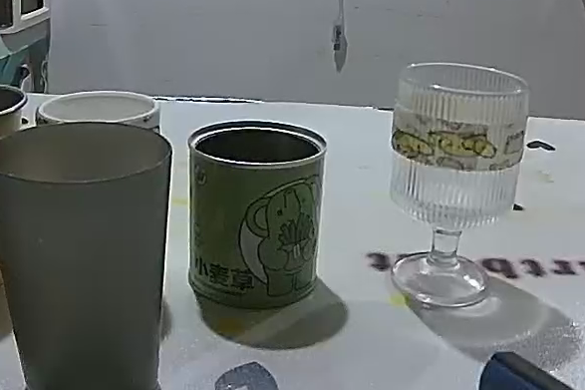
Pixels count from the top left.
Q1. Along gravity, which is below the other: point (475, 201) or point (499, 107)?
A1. Point (475, 201) is lower.

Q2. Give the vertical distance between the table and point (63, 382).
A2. It's 22 millimeters up.

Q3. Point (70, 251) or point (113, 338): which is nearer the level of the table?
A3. Point (113, 338) is lower.

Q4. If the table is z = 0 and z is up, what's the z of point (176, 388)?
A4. Its height is 0 millimeters.

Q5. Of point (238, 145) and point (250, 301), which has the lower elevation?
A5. Point (250, 301) is lower.

